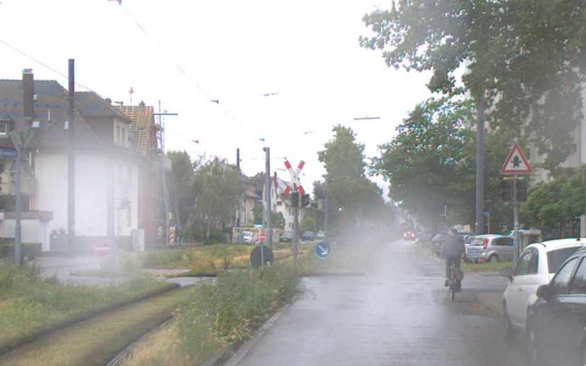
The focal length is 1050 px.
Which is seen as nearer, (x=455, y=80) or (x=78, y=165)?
(x=455, y=80)

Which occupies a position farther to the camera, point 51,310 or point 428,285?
point 428,285

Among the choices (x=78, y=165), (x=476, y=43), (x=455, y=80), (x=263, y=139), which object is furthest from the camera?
(x=78, y=165)

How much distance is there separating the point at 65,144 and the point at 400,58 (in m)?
45.5

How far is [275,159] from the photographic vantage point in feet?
130

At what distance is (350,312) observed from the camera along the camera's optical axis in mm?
39029

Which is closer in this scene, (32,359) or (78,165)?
(32,359)

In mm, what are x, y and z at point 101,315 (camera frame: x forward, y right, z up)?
(18711, -3365, -2231)

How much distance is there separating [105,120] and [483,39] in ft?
167

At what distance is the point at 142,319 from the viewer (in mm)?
17554

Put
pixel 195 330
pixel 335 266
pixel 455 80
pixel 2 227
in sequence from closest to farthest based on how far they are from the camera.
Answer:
pixel 195 330, pixel 455 80, pixel 335 266, pixel 2 227

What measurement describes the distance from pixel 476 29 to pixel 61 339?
17.7 meters

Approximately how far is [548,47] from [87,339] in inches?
613

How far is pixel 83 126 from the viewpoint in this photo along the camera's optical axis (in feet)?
242

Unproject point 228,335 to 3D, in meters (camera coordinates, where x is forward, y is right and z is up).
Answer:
(13.60, -0.83, -1.88)

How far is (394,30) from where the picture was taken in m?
29.5

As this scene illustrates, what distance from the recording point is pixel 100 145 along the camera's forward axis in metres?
71.8

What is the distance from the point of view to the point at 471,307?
2226 cm

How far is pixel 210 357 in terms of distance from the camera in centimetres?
1192

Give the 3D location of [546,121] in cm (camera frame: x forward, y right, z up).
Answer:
(2807, 685, 161)

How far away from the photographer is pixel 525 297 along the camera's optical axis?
15.0 metres

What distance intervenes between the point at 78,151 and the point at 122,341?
59.1 metres

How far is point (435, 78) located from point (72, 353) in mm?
18273
